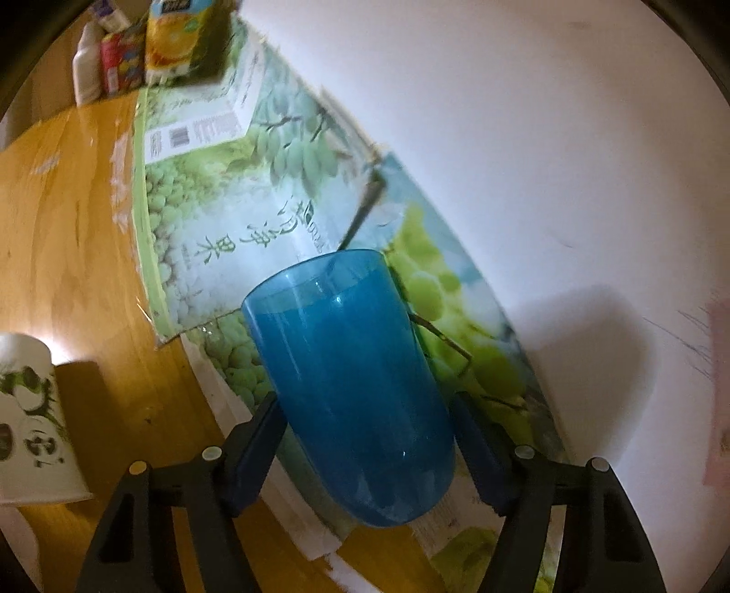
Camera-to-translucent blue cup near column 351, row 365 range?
Somewhere near 90mm.

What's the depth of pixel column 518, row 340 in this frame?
That's 87mm.

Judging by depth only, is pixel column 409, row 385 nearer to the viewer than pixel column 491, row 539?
Yep.

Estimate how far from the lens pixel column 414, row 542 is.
Estimated at 146mm.

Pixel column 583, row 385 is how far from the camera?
That's 70mm.

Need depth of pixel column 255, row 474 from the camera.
Its depth is about 75mm.

